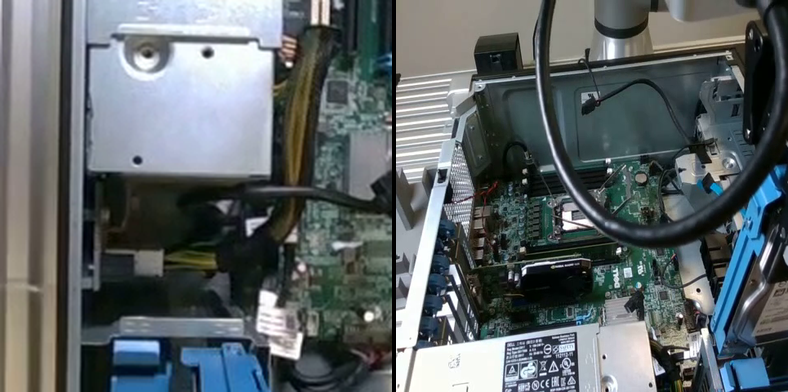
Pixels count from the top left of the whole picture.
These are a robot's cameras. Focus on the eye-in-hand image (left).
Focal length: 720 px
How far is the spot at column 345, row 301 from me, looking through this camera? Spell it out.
forty centimetres
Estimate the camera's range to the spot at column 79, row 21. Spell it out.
twenty-four centimetres
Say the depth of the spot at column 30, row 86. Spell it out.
forty-one centimetres
